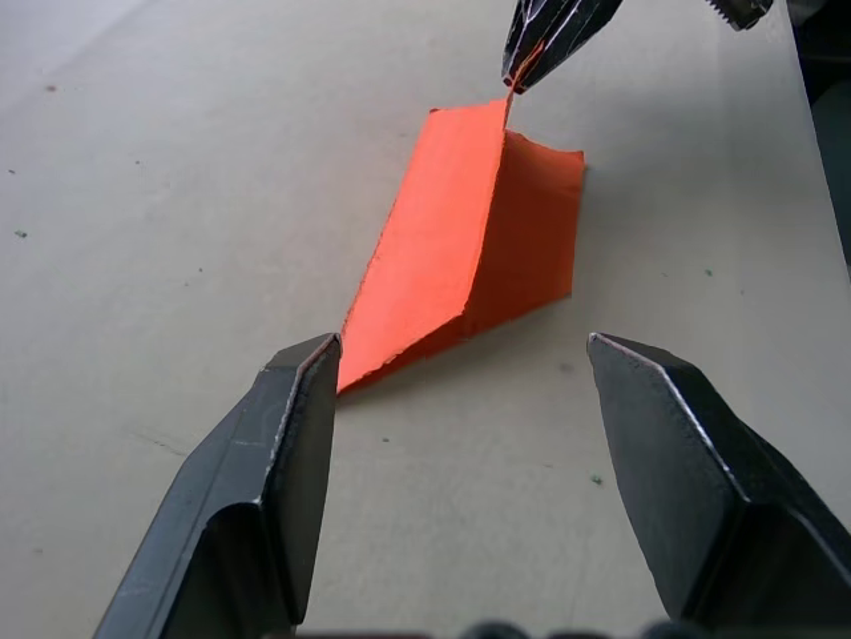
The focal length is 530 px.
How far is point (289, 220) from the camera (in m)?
0.189
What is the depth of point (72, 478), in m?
0.132
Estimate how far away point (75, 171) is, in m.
0.186
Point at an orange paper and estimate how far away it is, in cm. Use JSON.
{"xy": [474, 252], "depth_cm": 17.1}
